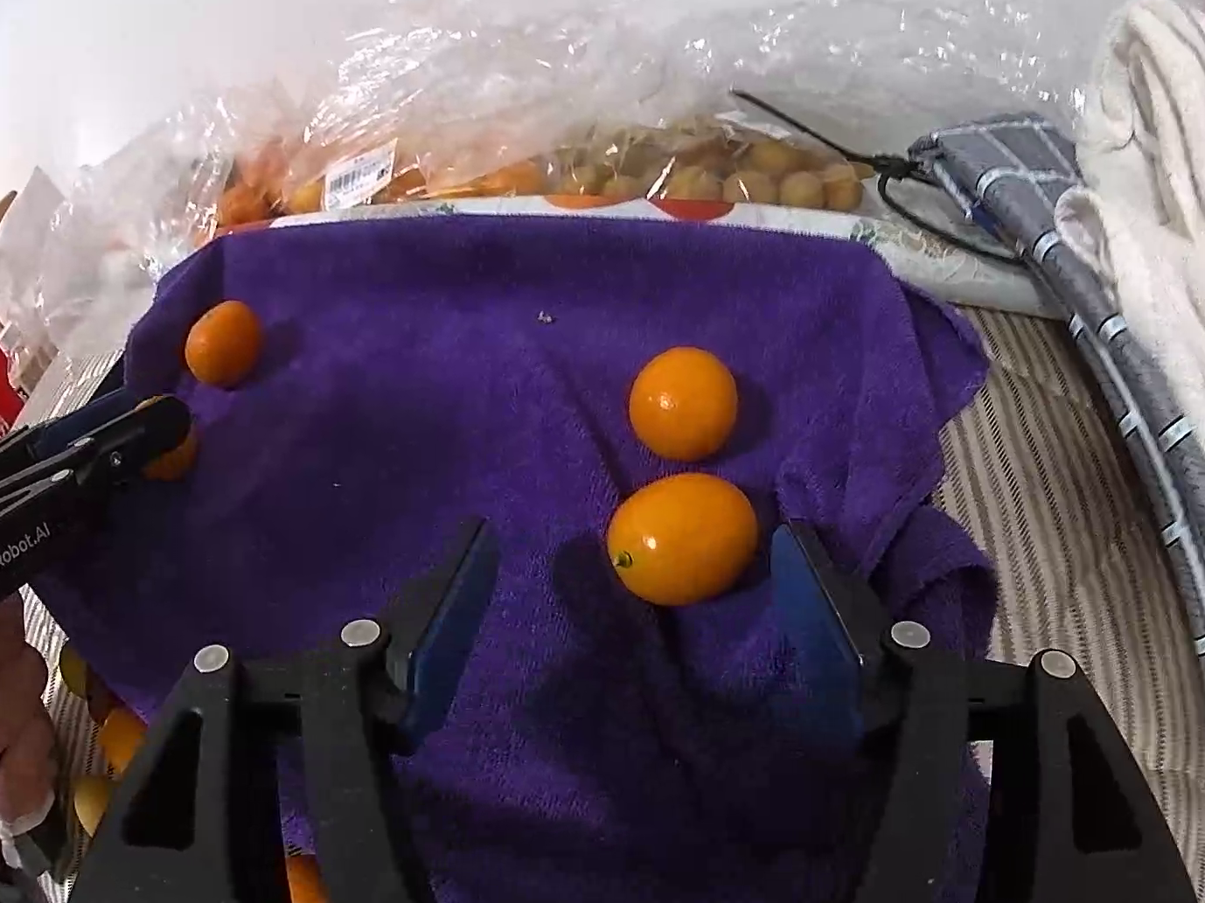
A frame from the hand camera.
* **the large round orange at column 685, row 388 grasp width (mm):** 30
* **the large round orange at column 685, row 388 vs the purple towel at column 616, row 771 farther:** large round orange
